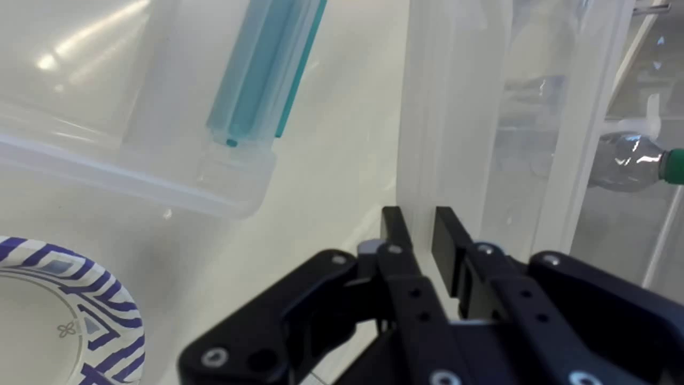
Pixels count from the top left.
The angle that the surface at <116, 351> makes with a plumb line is 26°.
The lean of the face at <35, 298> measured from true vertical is 86°.
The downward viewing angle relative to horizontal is 48°.
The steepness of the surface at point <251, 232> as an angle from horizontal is 0°.
